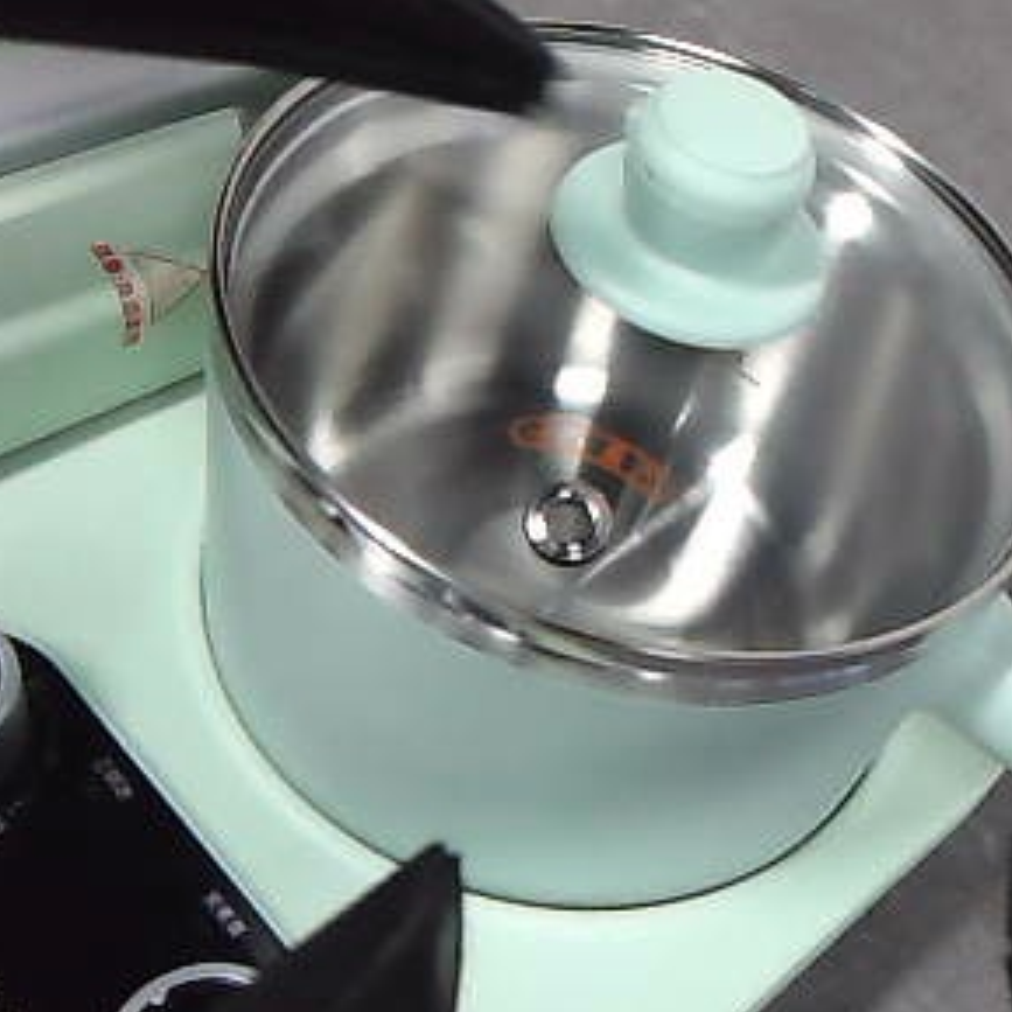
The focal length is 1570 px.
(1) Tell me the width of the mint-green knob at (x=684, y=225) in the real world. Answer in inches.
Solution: 1.7 inches
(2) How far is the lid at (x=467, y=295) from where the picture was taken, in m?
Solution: 0.302 metres
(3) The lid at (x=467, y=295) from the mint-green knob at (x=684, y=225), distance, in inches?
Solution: 2.4 inches
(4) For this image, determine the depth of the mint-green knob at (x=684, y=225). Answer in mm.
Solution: 260 millimetres
